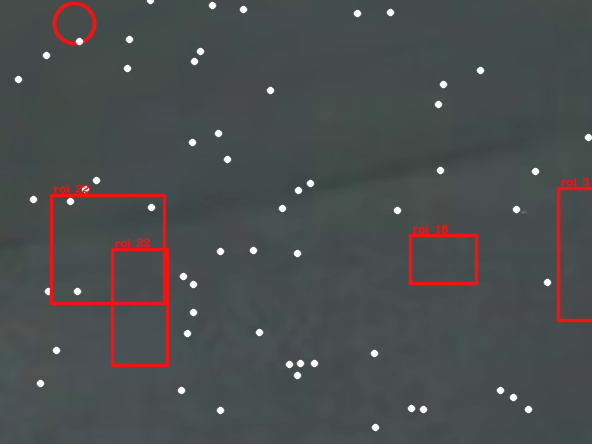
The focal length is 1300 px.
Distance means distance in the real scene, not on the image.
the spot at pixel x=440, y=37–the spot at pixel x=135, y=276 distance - 179mm.
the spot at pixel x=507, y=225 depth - 511mm.
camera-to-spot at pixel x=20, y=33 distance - 690mm.
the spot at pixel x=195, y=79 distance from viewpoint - 624mm.
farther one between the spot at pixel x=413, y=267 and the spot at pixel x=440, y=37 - The spot at pixel x=440, y=37.
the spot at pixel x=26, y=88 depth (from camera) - 657mm.
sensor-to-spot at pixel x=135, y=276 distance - 548mm.
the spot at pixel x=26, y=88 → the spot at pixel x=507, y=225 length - 271mm.
